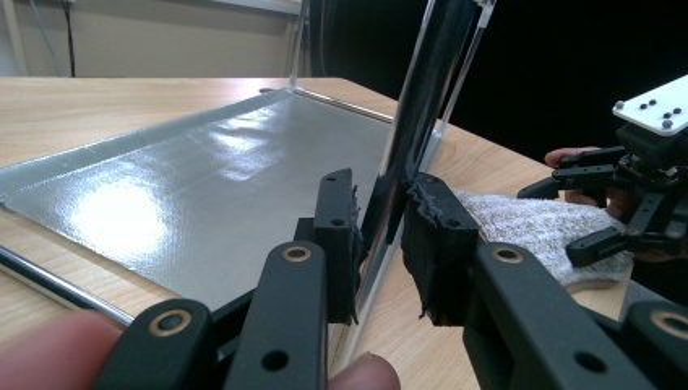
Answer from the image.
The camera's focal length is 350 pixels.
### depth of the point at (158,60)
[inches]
59

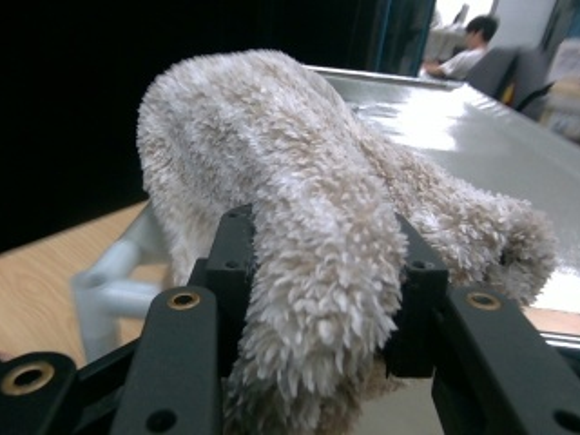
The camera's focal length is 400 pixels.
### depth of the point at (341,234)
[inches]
3

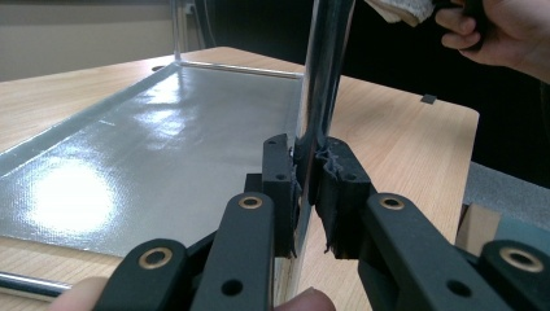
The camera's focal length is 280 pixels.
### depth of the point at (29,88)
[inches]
16

